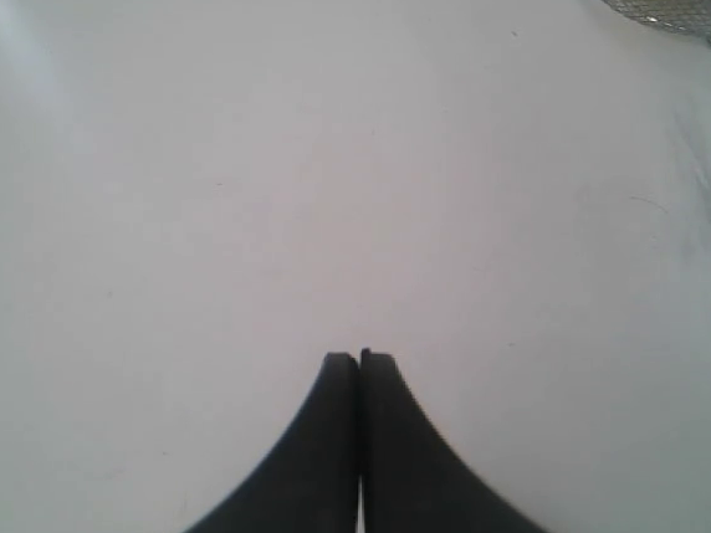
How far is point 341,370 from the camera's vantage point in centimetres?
10.8

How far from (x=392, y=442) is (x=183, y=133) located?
298 millimetres

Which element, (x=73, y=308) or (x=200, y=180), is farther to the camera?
(x=200, y=180)

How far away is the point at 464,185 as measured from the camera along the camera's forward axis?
0.987 feet

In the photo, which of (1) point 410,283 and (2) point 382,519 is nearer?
(2) point 382,519

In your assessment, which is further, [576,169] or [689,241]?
[576,169]

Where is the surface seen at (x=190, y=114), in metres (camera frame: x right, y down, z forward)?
(-0.097, -0.089, 0.356)

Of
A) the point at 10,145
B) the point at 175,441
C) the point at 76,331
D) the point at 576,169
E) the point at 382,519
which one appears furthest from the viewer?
the point at 10,145

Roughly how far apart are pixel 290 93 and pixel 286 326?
16.4cm

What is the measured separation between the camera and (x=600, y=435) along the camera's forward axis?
219 millimetres

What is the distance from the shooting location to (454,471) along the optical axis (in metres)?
0.08

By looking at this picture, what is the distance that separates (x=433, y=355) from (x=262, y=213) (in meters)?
0.11

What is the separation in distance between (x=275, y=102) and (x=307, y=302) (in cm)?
14.8

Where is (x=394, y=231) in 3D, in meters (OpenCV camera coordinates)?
(0.018, -0.016, 0.285)

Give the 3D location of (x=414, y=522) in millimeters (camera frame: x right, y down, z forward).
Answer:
(6, 27, 67)

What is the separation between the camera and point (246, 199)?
307 mm

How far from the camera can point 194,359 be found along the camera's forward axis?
0.25 m

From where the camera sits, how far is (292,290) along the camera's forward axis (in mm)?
269

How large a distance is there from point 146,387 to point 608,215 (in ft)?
0.70

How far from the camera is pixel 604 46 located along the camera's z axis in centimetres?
36.4

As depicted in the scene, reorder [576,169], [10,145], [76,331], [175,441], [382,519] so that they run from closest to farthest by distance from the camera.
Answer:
1. [382,519]
2. [175,441]
3. [76,331]
4. [576,169]
5. [10,145]

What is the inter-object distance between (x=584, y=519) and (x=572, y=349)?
62 mm

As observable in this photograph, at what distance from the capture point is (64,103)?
373 mm
